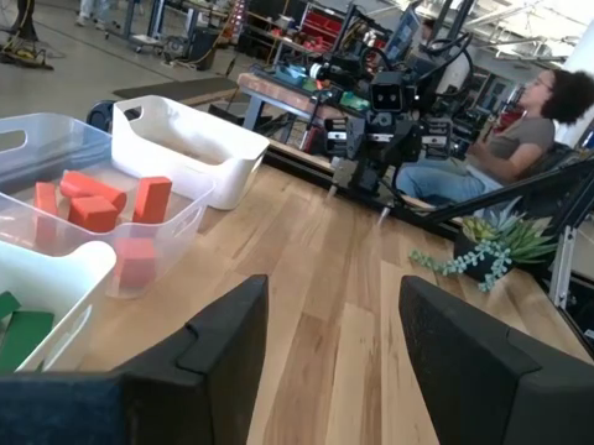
Need the farther of point (475, 326) and point (188, 249) from the camera. Reply in plain English.
Comparing point (475, 326) with point (188, 249), the object at greater depth is point (188, 249).
What depth does the camera see point (417, 335) at? No need to be exact. Reply in plain English.
The distance from the camera to point (417, 335) is 9 centimeters.
Say how far point (140, 42) is from point (515, 31). No need to be exact. Reply in plain English.
Straight-line distance, point (140, 42) to point (515, 31): 389 centimeters.
Need depth of point (463, 213) from the camera. No need to be exact. Reply in plain English.
Point (463, 213) has a depth from the camera of 74 centimeters.
Depth to point (515, 31), please. No need to be exact. Reply in plain English.
Point (515, 31) appears at a camera distance of 373 centimeters.
Estimate the true distance between point (300, 90) and point (475, 326). No need to be exact. Reply in plain English.
The direct distance between point (300, 90) and point (475, 326) works out to 164 centimeters.
